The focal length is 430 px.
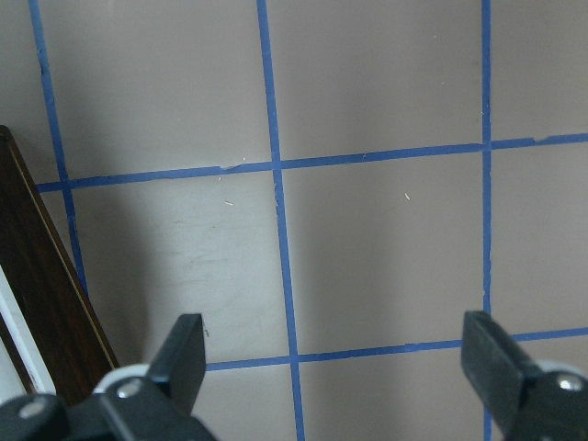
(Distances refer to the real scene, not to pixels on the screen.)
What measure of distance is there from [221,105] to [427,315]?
0.344m

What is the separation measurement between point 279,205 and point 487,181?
0.239 meters

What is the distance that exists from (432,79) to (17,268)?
0.462m

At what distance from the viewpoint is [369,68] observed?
465mm

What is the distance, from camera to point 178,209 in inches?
19.19

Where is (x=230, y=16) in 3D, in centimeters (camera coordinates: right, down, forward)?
(-7.5, -21.3, 45.2)

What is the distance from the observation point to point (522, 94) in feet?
1.555

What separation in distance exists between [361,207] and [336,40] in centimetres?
18.3

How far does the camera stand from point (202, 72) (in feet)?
1.513

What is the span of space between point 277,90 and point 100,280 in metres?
0.297

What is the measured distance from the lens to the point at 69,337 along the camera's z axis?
0.443 metres

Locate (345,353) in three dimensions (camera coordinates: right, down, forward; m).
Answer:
(0.054, 0.165, 0.527)

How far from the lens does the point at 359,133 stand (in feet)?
1.568

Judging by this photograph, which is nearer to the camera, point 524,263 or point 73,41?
point 73,41

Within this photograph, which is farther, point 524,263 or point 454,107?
point 524,263

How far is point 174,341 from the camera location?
12.1 cm

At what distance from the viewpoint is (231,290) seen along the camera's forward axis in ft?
1.664

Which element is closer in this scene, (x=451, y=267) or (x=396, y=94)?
(x=396, y=94)

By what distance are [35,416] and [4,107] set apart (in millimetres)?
485

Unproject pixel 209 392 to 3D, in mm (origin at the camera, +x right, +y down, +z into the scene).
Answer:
(-114, 215, 530)

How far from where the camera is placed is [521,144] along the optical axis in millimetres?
485
